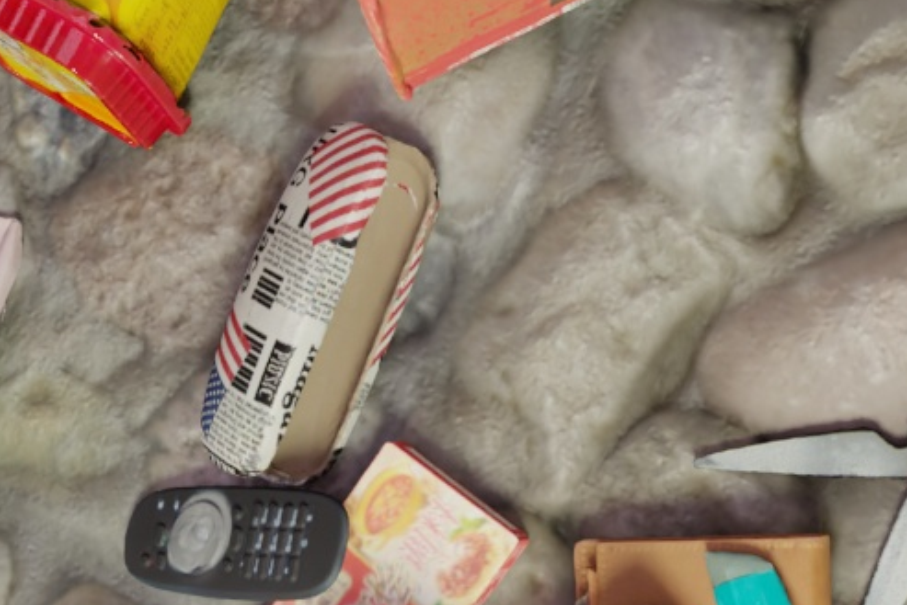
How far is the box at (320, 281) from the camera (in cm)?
74.1
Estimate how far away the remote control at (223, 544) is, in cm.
76.9
